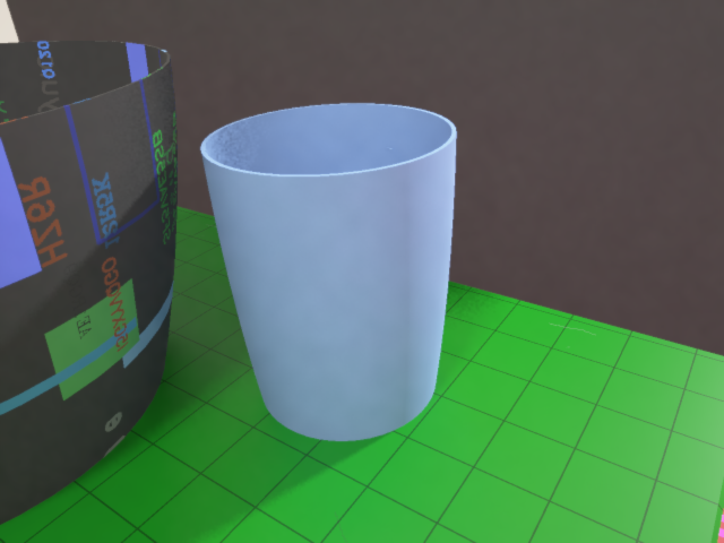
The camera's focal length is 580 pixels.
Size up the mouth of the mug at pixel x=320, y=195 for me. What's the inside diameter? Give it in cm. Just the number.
9.2
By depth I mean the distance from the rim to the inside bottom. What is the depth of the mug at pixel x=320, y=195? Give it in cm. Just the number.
10.9
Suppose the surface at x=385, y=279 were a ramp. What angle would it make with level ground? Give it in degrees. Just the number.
88
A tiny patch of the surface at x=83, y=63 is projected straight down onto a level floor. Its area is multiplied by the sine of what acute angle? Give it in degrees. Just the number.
5
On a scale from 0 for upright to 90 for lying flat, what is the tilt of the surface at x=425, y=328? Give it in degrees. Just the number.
4
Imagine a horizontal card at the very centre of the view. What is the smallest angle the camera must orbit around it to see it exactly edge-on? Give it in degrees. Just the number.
29
